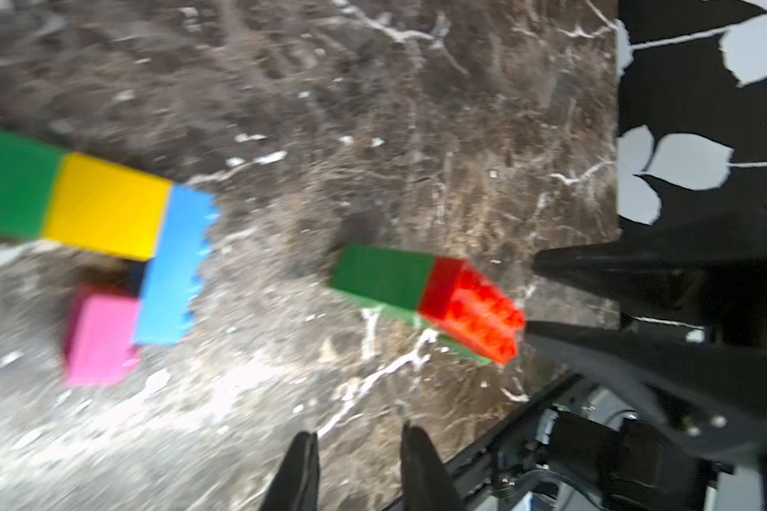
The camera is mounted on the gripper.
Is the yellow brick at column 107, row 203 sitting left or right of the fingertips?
Hmm, left.

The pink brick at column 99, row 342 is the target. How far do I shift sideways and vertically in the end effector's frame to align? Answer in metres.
You'd move 0.100 metres to the left and 0.027 metres down.

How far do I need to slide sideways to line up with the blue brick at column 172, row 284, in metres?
0.078 metres to the left, more or less.

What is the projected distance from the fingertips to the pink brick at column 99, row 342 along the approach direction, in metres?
Approximately 0.060 metres.

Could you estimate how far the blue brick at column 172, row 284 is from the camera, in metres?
It's roughly 0.177 metres from the lens.

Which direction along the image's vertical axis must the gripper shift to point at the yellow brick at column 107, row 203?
Looks like up.

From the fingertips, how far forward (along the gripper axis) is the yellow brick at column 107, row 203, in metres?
Looks like 0.083 metres.

